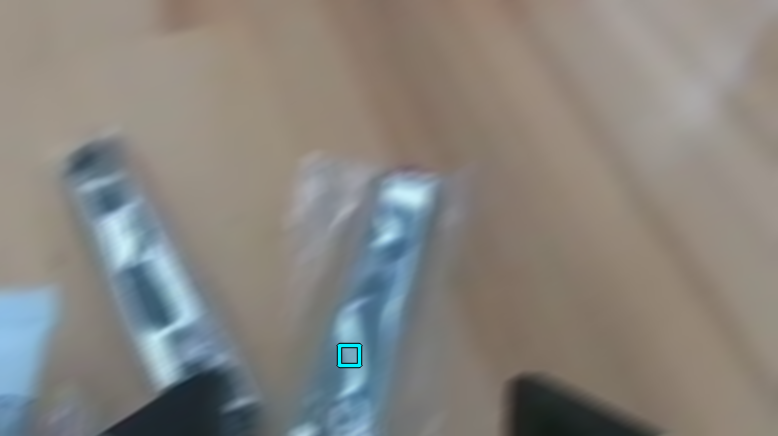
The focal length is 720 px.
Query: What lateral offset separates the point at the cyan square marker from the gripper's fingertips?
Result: left: 0.005 meters
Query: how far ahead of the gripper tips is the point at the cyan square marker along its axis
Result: 0.020 meters
